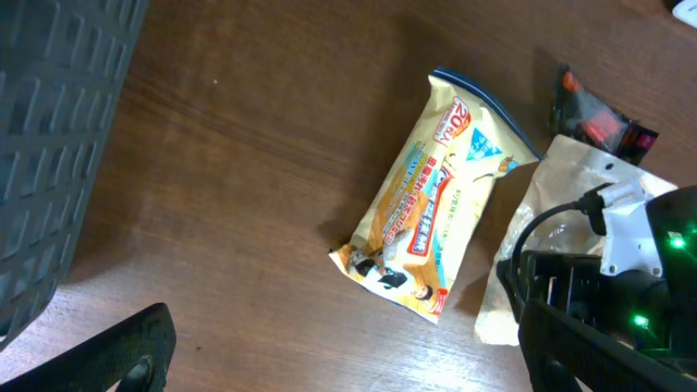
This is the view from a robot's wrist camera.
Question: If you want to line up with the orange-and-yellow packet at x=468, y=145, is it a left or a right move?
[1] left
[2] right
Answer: [2] right

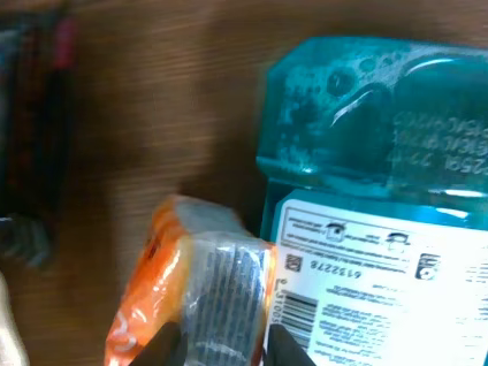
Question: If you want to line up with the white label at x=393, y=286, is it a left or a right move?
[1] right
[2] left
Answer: [1] right

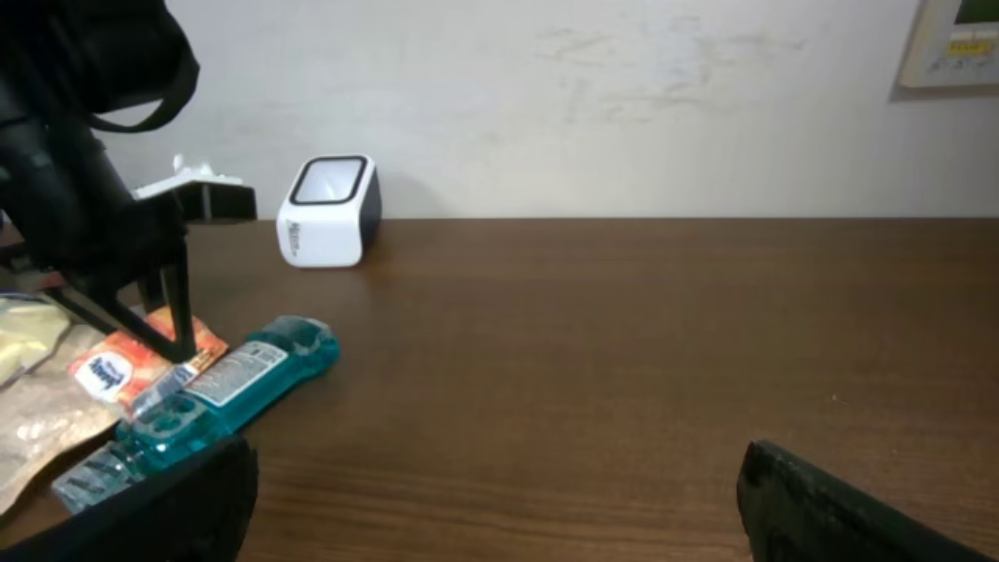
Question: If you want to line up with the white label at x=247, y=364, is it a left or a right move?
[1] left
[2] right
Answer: [1] left

